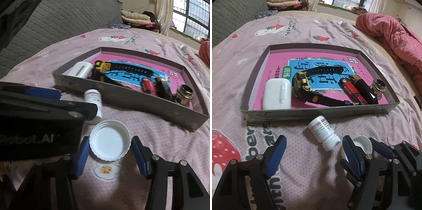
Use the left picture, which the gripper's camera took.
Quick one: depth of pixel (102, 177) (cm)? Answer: 9.4 centimetres
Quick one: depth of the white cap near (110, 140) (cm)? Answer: 11.5 centimetres
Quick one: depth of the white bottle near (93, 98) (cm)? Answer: 13.8 centimetres
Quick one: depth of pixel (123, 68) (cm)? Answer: 21.4 centimetres
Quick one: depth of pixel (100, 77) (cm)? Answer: 16.6 centimetres
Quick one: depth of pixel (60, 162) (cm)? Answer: 6.6 centimetres
